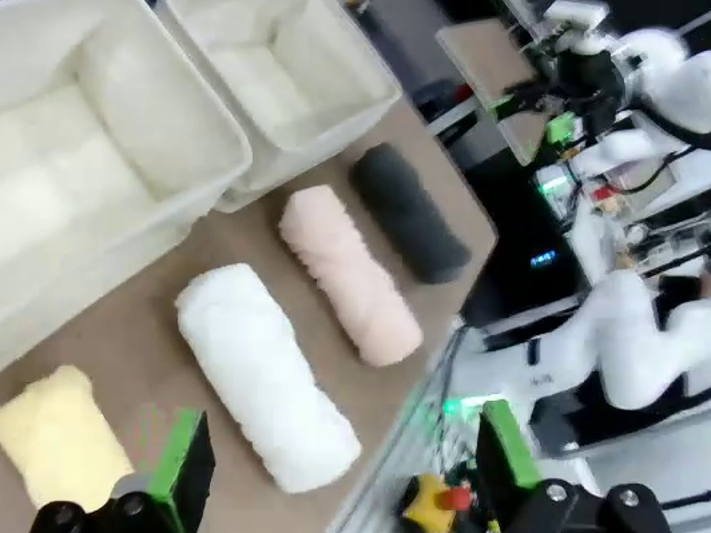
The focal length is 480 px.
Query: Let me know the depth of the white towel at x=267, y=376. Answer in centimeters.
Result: 37.9
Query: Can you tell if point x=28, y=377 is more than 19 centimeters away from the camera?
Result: Yep
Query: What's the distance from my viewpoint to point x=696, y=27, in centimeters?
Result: 272.7
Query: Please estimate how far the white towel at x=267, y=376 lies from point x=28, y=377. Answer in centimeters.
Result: 19.2
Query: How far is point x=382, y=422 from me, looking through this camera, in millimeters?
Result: 546
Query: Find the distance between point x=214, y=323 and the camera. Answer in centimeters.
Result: 37.0
